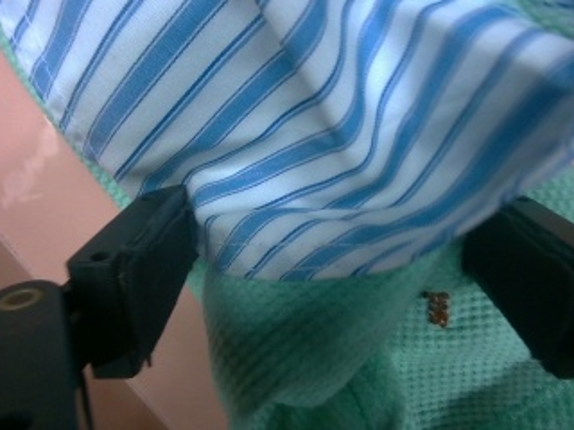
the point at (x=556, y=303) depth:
6.9 centimeters
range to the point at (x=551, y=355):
7.0 centimeters
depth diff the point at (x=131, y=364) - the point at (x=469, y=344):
-2.5 centimeters
